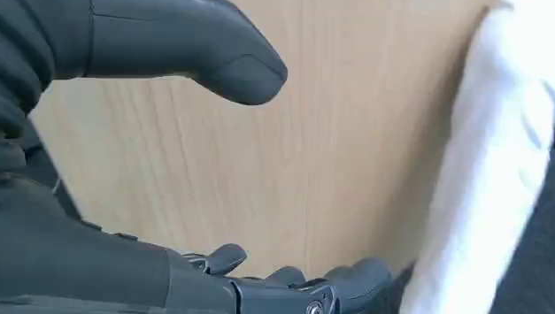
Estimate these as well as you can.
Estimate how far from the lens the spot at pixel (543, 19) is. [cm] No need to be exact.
about 46 cm
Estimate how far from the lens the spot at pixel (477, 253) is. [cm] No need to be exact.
about 47 cm
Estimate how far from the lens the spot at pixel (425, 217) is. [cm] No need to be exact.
about 74 cm
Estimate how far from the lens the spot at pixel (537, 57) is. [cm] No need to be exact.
about 44 cm
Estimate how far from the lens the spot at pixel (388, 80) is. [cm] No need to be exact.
about 44 cm
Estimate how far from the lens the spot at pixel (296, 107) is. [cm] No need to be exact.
about 36 cm
